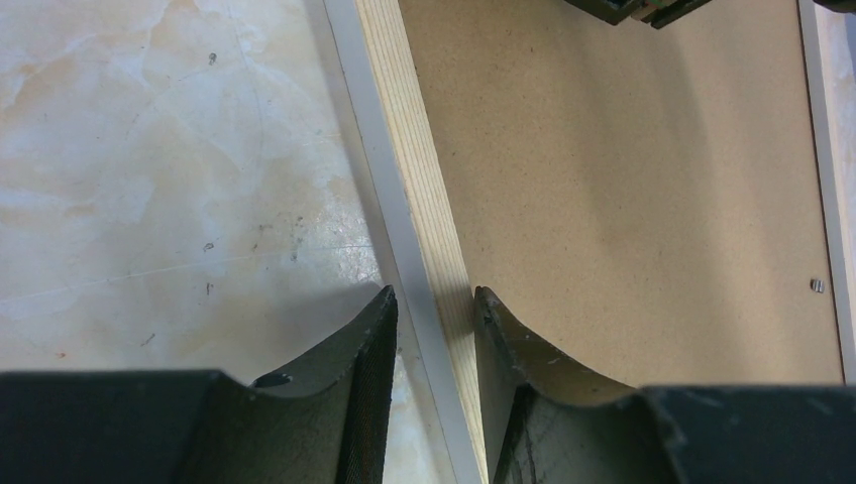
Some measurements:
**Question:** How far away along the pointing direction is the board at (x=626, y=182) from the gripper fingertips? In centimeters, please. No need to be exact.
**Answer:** 8

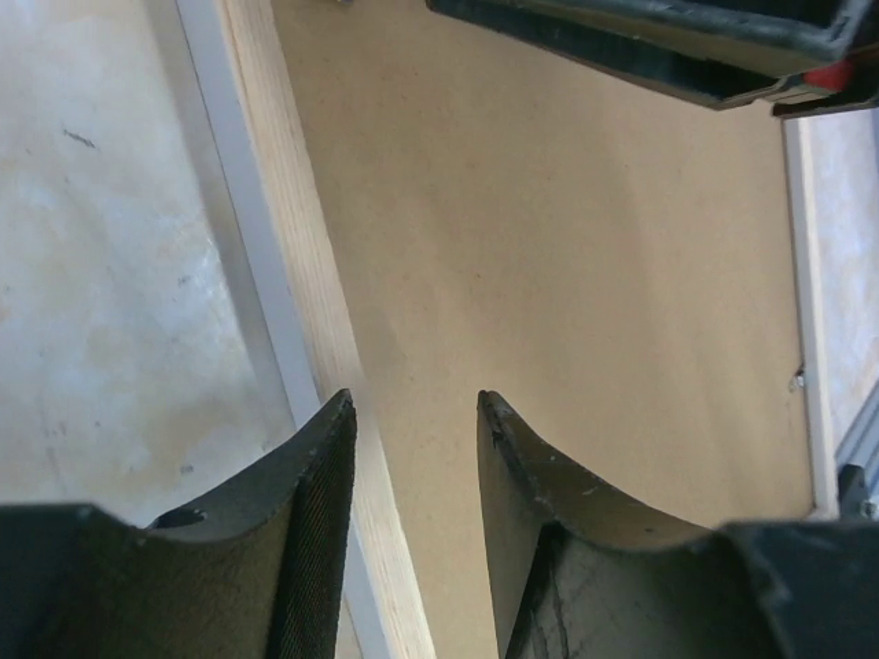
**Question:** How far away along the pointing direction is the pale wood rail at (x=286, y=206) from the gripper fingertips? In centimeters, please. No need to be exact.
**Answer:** 4

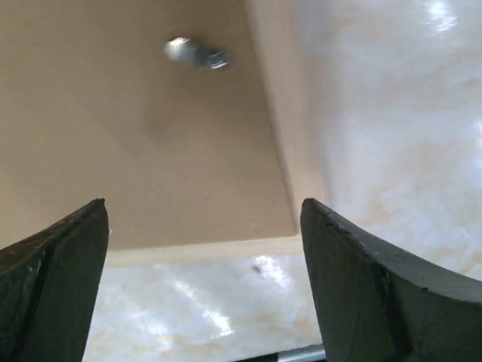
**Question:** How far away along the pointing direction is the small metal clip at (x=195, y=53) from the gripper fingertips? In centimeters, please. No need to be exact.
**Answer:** 4

